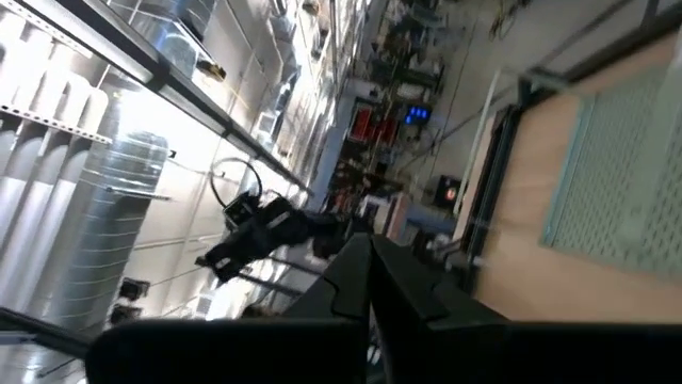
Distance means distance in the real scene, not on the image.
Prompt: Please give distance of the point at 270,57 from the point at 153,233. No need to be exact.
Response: It comes to 2.57 meters.

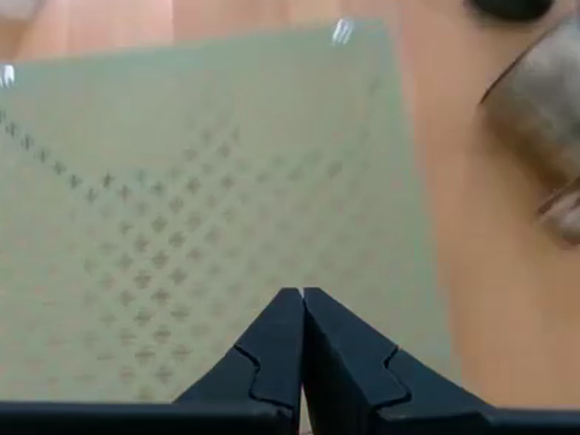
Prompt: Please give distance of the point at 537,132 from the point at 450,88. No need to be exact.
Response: It comes to 0.08 meters.

